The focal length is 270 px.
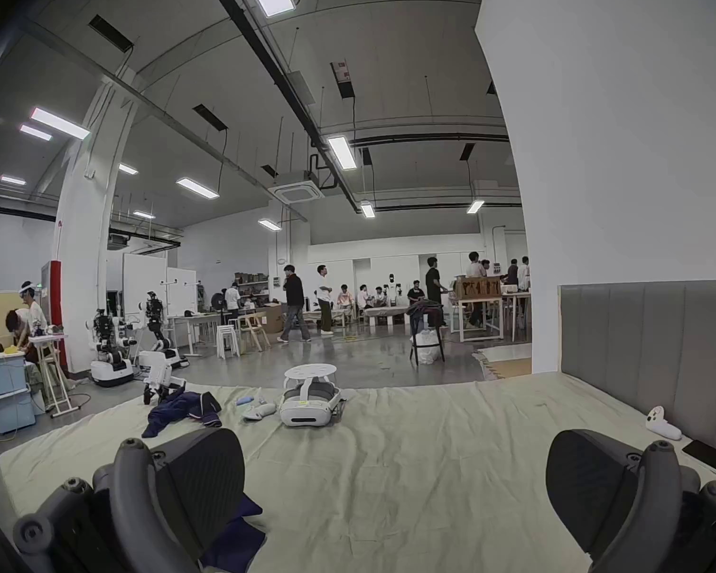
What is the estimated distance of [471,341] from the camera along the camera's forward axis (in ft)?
13.507

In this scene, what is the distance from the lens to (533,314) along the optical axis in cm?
135.0

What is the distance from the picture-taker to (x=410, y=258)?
7.500 m

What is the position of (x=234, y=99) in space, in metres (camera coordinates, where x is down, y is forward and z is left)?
(-4.039, 4.625, 2.791)

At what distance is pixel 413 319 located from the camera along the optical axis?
309.1cm

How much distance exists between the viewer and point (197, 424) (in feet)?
2.392

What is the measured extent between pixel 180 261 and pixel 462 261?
9349 mm

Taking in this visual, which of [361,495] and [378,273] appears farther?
[378,273]

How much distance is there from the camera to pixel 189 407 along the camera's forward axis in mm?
785

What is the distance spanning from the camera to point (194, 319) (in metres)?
4.405

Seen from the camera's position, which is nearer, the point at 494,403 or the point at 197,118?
the point at 494,403

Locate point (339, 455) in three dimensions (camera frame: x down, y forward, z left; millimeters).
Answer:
(406, 570, 57)

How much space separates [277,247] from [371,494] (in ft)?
27.400

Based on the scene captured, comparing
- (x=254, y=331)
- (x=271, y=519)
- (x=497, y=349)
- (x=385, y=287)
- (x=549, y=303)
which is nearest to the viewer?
(x=271, y=519)

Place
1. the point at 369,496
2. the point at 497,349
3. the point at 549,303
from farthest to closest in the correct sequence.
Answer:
the point at 497,349 > the point at 549,303 > the point at 369,496

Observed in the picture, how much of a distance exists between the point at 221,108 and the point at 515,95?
241.51 inches

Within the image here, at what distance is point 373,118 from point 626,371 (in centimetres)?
672.5

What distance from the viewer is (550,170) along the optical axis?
1018mm

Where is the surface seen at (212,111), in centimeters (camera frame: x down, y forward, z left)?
(-396.5, 479.7, 341.7)

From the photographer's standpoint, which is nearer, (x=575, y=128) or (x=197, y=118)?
(x=575, y=128)

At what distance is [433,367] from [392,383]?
66.5 centimetres

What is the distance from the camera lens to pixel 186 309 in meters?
4.905

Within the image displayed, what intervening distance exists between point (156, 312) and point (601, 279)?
187.18 inches
